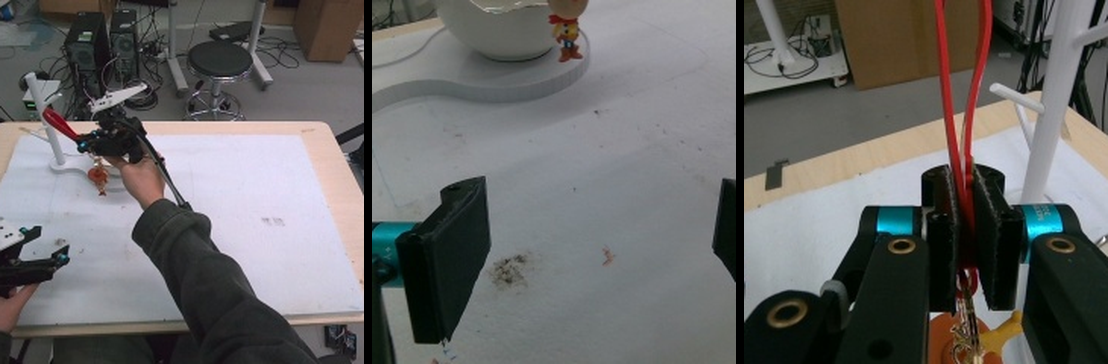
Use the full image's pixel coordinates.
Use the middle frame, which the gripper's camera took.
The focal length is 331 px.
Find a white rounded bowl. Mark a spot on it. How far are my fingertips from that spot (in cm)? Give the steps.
Where the fingertips would meet: pixel (599, 204), depth ≈ 11.4 cm
White rounded bowl: pixel (497, 29), depth ≈ 27.3 cm
Ahead = object depth − fingertip depth = 27.3 − 11.4 = 15.9 cm
Right of the fingertips ≈ -7.1 cm
Down from the fingertips ≈ -13.5 cm
Total distance = √(ahead² + right² + down²) = √(15.9² + (-7.1)² + (-13.5)²) = 22.0 cm
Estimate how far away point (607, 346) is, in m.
0.155
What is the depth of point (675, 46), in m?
0.401
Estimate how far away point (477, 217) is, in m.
0.091
